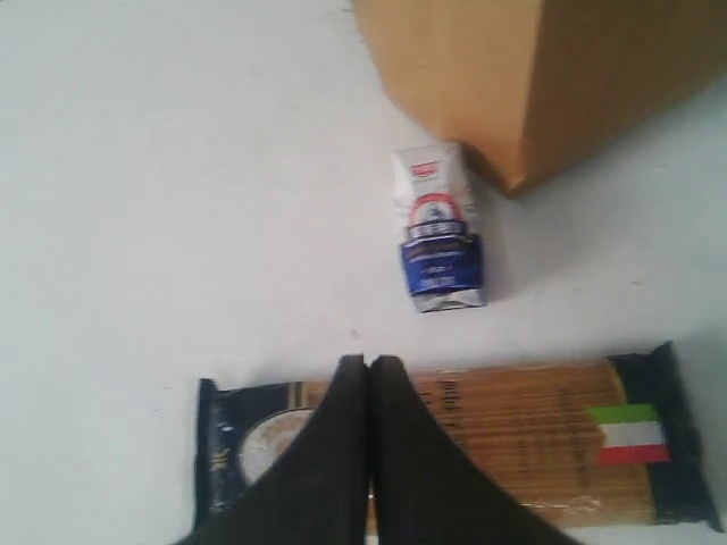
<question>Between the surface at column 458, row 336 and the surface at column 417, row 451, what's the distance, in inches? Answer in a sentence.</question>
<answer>The distance separating the surface at column 458, row 336 and the surface at column 417, row 451 is roughly 11.4in.</answer>
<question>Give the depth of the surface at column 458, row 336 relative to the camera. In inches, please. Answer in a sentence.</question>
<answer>The surface at column 458, row 336 lies at roughly 14.2in from the camera.</answer>
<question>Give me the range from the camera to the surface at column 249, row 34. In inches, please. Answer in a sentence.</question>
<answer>Measured from the camera, the surface at column 249, row 34 is 20.1in away.</answer>
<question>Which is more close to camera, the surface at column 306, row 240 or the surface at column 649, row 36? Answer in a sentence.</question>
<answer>Checking the surface at column 306, row 240 against the surface at column 649, row 36, the one with less depth is the surface at column 649, row 36.</answer>
